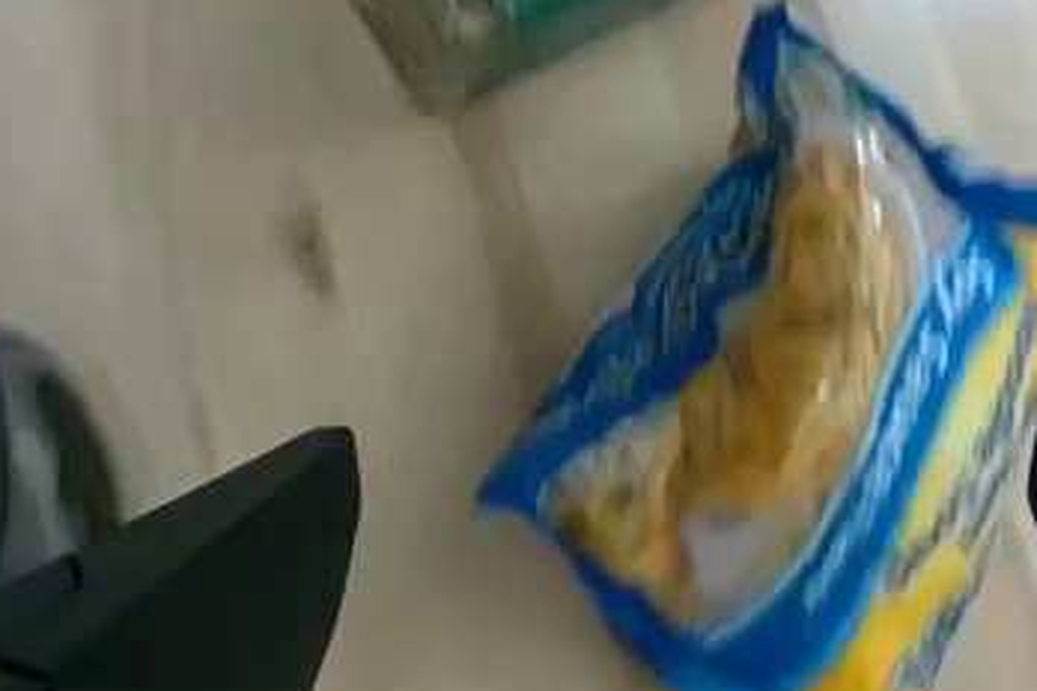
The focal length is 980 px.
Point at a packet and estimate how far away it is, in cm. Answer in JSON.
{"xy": [761, 457], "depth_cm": 16.8}
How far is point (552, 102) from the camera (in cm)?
22.4
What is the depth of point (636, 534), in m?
0.169
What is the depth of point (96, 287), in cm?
18.2
